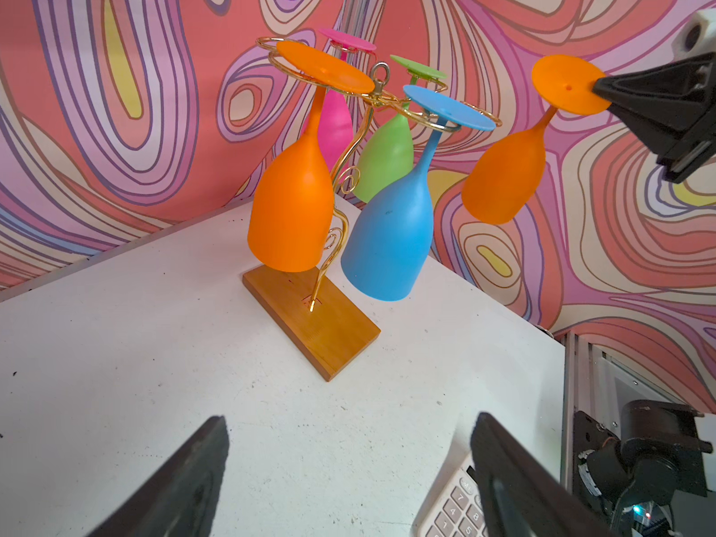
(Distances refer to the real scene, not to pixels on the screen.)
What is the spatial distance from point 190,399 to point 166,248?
10.28 inches

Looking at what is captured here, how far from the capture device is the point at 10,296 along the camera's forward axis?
1.244ft

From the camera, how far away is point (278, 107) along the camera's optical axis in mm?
638

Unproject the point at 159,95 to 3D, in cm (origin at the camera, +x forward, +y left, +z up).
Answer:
(43.4, 29.9, 24.3)

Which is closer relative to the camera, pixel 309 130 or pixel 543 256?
pixel 309 130

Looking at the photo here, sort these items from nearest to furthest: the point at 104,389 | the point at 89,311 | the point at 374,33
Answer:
the point at 104,389, the point at 89,311, the point at 374,33

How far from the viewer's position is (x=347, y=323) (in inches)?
18.97

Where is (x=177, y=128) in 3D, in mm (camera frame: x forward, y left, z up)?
(481, 299, 217)

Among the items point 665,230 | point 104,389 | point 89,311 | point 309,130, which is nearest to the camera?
point 309,130

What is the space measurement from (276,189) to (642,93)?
33.4cm

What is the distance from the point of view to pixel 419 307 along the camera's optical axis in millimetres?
591

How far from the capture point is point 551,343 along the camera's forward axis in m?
0.638

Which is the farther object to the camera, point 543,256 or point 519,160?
point 543,256

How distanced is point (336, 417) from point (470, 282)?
510mm

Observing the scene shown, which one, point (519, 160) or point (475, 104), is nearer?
point (519, 160)

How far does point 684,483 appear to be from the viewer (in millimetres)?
352

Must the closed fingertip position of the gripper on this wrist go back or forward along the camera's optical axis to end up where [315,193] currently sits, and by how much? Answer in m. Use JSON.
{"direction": "forward", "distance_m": 0.170}

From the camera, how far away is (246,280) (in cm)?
48.4

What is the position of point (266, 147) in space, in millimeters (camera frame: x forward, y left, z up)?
(668, 210, 257)

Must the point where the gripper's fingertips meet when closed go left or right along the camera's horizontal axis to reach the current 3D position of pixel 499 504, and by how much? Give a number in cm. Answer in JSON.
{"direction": "right", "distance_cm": 4.3}

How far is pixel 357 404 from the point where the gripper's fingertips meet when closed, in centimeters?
34.6

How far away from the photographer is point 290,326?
1.465 ft

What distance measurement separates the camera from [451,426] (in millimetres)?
440

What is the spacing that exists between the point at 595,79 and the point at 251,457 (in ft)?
1.666

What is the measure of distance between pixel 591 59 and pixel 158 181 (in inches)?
28.99

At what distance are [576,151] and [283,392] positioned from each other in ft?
2.023

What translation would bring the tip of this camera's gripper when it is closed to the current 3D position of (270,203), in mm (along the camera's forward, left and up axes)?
(173, 74, 105)
